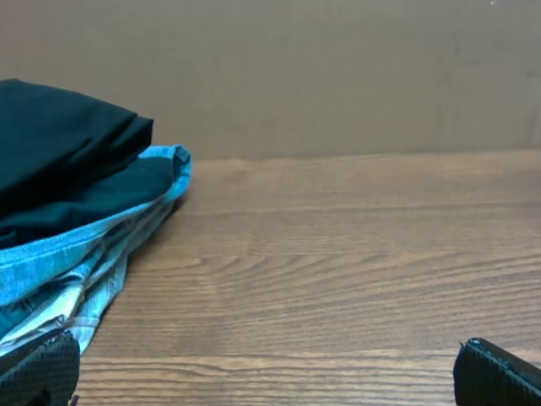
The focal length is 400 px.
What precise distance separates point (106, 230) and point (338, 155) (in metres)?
0.390

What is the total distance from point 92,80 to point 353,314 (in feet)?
1.586

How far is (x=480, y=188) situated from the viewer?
50.5cm

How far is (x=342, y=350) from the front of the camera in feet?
0.974

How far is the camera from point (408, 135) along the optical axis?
0.606 meters

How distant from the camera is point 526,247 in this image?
394 mm

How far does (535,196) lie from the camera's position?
18.90 inches

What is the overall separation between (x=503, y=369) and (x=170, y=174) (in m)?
0.360

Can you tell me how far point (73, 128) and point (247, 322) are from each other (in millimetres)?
218

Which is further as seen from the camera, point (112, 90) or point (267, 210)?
point (112, 90)

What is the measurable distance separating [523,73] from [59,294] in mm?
629

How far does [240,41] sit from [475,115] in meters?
0.357

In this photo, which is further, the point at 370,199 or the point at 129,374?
the point at 370,199

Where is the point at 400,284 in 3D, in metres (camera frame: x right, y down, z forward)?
(0.116, 0.074, 0.357)

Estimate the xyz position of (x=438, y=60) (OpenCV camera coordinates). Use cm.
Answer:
(23.2, -19.6, 55.4)

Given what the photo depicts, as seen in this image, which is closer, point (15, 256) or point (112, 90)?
point (15, 256)

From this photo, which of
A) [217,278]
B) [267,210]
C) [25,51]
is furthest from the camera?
[25,51]

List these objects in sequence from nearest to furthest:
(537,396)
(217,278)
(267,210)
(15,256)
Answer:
(537,396), (15,256), (217,278), (267,210)

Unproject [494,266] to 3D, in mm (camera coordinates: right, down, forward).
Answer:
(211, 60, 372)

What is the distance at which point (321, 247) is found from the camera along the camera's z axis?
16.18 inches

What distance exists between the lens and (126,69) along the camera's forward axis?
0.563 meters

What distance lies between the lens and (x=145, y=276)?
384 mm

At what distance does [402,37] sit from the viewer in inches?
21.29
